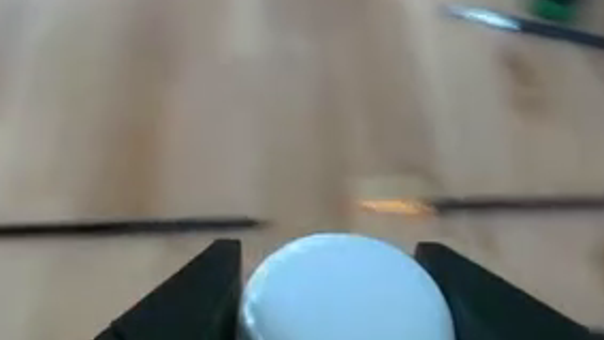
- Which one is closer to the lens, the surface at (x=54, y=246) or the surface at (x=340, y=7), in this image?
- The surface at (x=54, y=246).
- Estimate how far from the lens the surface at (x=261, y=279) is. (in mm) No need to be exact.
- Around 88 mm.
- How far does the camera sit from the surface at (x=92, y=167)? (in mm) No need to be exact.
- Around 323 mm.
